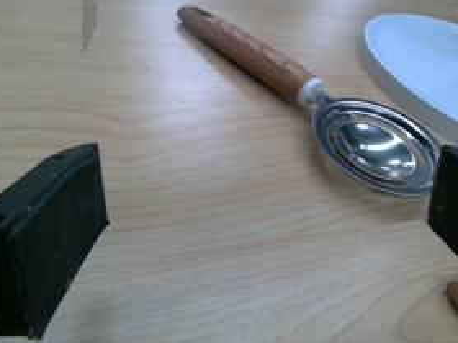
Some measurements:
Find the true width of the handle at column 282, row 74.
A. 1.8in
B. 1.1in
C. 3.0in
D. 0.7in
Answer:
D
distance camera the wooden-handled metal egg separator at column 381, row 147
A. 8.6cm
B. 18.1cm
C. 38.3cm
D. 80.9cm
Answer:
B
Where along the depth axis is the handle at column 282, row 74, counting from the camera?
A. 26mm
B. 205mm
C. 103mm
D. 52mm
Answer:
B
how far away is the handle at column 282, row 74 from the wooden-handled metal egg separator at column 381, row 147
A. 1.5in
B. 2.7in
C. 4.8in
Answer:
B
